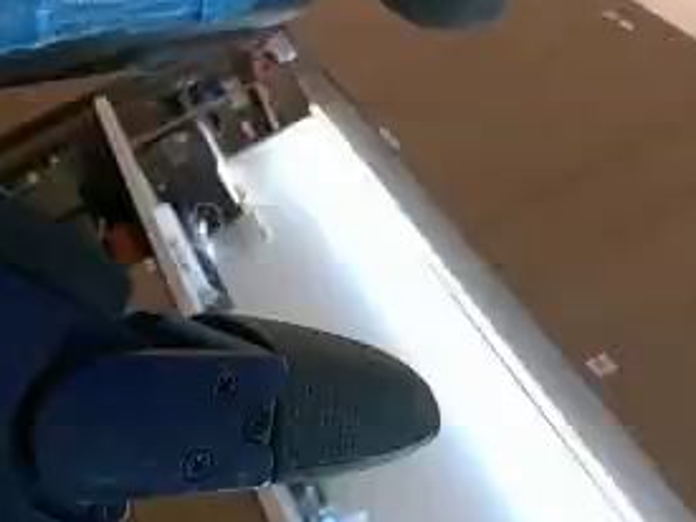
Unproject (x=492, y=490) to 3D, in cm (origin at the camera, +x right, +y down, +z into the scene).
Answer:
(31.0, 49.2, 219.6)

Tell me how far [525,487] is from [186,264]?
108.3cm

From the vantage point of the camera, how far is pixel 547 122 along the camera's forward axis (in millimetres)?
2749

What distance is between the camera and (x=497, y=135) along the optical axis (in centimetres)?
277.2

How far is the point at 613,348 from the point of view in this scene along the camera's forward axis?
7.291 feet

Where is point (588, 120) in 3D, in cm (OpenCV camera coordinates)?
(65.7, -38.7, 272.0)

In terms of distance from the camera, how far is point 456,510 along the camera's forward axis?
2.191 m

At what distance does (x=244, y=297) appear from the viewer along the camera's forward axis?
2.757 meters

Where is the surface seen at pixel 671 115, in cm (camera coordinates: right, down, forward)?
(86.2, -39.0, 265.0)

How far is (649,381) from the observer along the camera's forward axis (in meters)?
2.146

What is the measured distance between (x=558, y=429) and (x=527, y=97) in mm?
1075

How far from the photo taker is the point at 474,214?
2.601 metres

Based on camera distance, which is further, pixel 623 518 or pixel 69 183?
pixel 69 183

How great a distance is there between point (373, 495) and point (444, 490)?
160mm

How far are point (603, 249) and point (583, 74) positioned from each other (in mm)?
671

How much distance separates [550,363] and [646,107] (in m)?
0.870

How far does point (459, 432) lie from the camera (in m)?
2.314

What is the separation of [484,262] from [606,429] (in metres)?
0.559

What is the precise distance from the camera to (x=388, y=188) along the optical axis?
2754 millimetres
